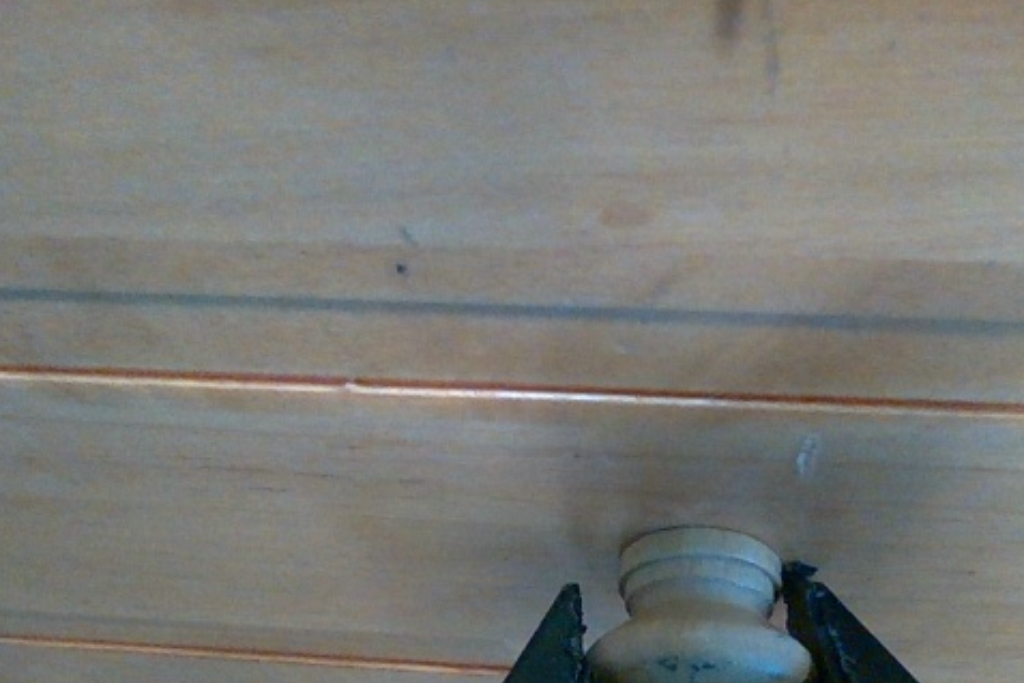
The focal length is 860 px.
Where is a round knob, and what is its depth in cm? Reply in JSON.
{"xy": [696, 679], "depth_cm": 8.0}
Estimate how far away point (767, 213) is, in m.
0.061
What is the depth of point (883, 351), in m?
0.070
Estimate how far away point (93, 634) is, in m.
0.142
